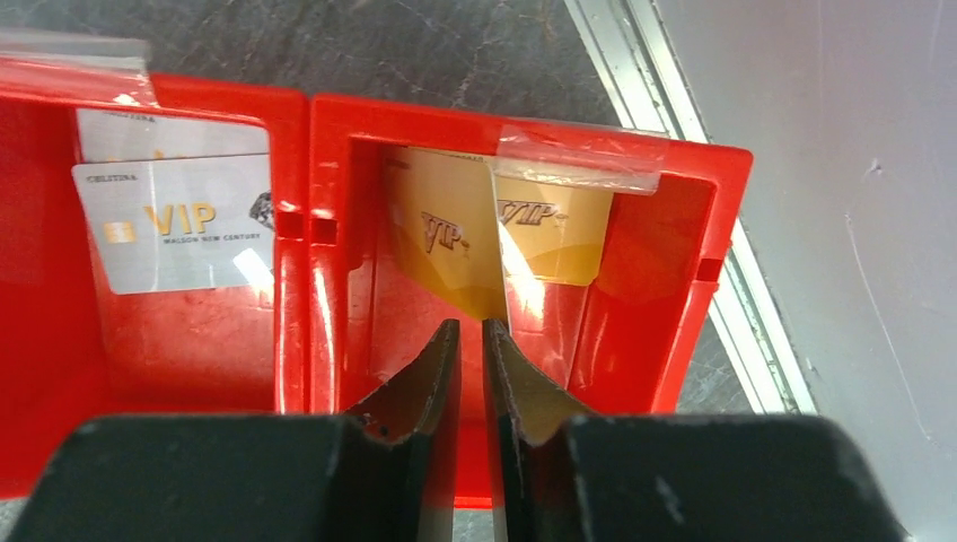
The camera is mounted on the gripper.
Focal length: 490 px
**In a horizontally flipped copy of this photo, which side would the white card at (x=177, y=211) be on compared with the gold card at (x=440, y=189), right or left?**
right

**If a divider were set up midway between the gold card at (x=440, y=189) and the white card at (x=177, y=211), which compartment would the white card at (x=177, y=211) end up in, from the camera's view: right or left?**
left

